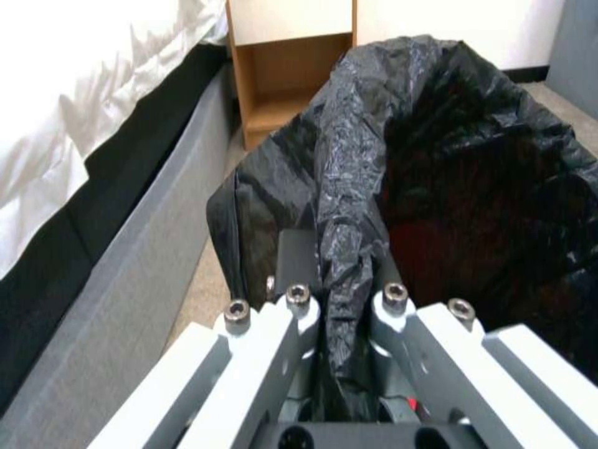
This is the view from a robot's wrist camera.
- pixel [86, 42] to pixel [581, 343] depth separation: 18 cm
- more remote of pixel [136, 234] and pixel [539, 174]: pixel [136, 234]
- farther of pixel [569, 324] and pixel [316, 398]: pixel [569, 324]
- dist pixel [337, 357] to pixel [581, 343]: 21 cm
